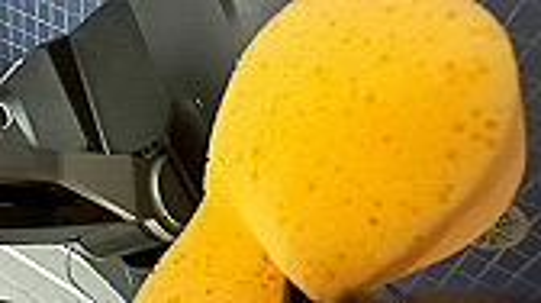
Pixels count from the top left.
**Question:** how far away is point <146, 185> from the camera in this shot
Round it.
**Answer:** about 32 centimeters

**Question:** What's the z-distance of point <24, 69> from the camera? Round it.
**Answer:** about 48 centimeters

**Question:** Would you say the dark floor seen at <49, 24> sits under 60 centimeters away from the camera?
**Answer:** no

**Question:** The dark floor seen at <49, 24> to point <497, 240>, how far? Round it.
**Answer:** about 123 centimeters

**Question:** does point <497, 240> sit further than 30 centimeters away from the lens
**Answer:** yes

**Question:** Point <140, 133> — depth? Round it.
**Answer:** about 45 centimeters

